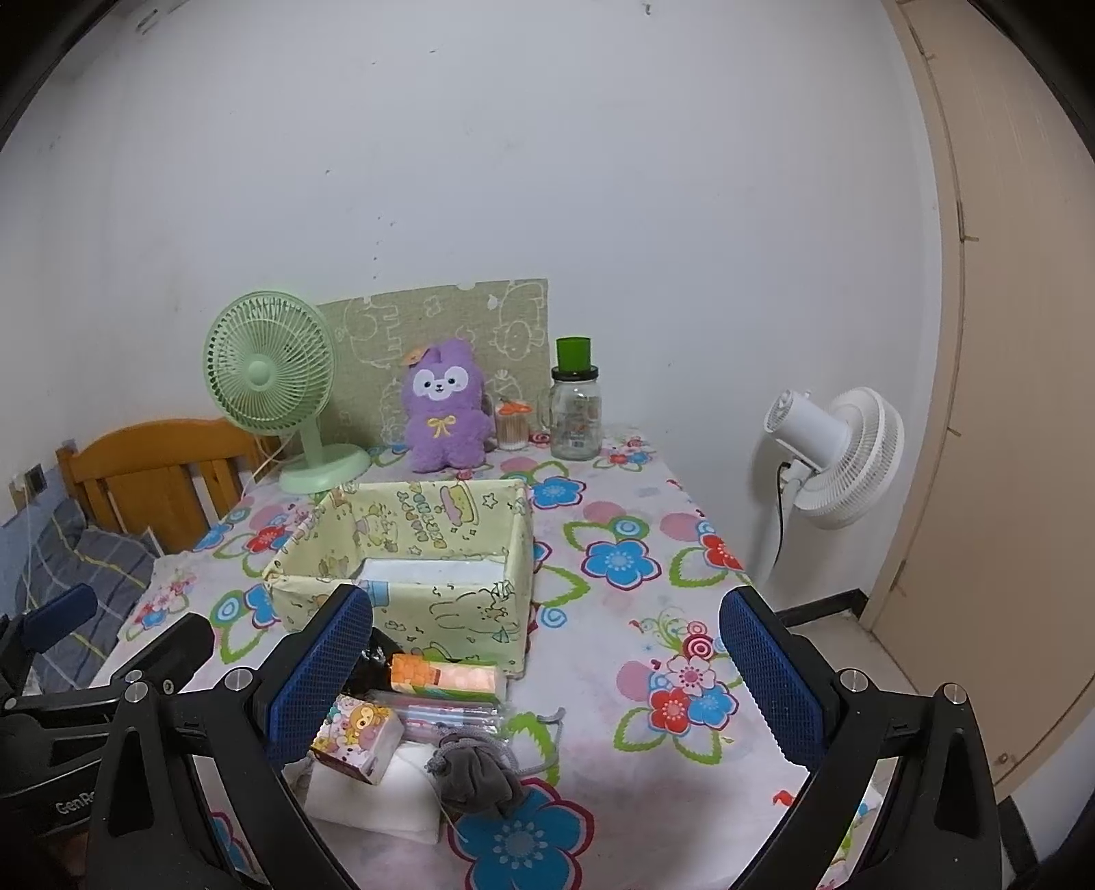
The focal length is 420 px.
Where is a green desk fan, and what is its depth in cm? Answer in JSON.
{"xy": [267, 357], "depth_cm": 46.3}
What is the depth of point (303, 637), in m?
0.078
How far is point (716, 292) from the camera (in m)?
0.698
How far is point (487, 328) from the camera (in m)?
0.701
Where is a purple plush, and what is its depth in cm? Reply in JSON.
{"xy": [450, 428], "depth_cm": 62.7}
